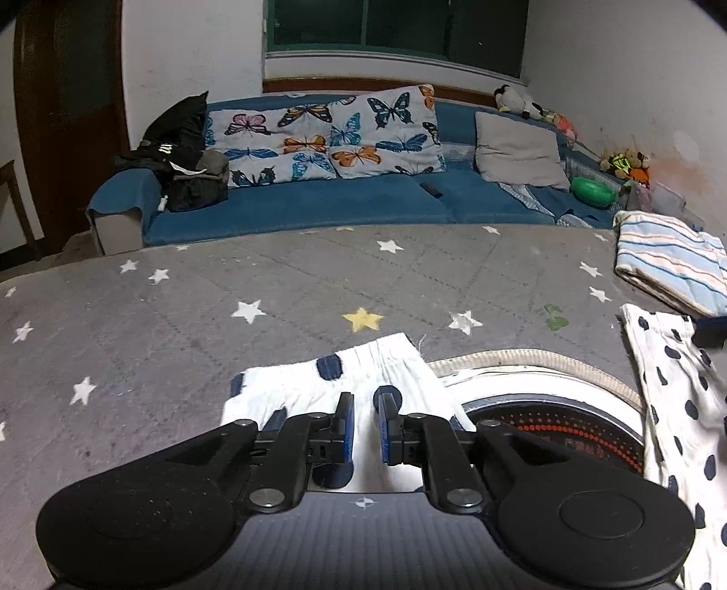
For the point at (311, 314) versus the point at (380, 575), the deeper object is the point at (311, 314).
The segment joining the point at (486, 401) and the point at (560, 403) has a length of 55 mm.
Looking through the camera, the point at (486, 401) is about 192 mm away.
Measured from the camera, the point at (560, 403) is 191 mm away.
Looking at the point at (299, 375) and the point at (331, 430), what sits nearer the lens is the point at (331, 430).
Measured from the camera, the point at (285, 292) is 255 mm away.
